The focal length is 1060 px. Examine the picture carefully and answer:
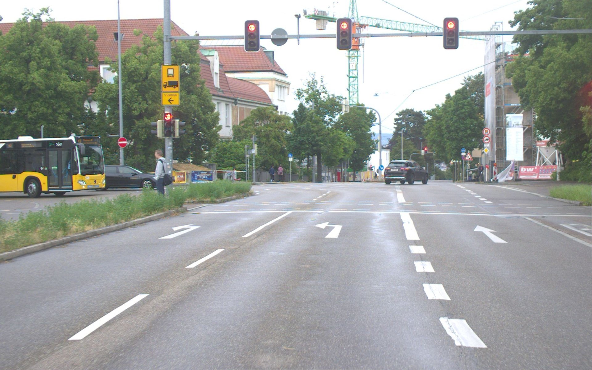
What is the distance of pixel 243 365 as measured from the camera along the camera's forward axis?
782 centimetres

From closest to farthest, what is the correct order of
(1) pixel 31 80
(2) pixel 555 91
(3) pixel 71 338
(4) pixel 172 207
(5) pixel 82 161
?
(3) pixel 71 338 < (4) pixel 172 207 < (5) pixel 82 161 < (2) pixel 555 91 < (1) pixel 31 80

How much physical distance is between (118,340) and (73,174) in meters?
44.0

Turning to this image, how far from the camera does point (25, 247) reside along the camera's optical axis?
17.7 m

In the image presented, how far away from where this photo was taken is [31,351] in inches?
332

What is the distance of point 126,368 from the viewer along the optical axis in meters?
7.69

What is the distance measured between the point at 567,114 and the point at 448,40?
33699 millimetres

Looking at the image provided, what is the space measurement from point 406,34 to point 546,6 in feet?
128

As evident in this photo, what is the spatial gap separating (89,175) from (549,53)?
36160 millimetres

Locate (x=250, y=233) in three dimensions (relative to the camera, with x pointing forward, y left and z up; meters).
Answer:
(21.39, 0.88, -1.05)

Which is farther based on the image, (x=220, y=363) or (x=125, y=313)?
(x=125, y=313)

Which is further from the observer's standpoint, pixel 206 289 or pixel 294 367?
pixel 206 289

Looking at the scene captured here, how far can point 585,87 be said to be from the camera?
213 ft

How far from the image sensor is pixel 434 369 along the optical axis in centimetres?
789

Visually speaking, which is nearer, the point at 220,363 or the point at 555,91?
the point at 220,363

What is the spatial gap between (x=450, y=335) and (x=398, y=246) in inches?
368

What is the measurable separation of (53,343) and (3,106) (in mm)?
72065

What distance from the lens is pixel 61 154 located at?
52357mm

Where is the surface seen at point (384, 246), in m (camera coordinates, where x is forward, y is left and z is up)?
(18.68, -1.60, -1.14)

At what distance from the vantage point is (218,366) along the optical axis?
25.6 feet

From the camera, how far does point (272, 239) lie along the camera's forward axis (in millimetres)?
19642

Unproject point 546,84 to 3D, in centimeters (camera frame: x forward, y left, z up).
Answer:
(6705, -1603, 611)

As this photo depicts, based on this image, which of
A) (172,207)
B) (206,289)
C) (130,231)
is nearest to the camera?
(206,289)
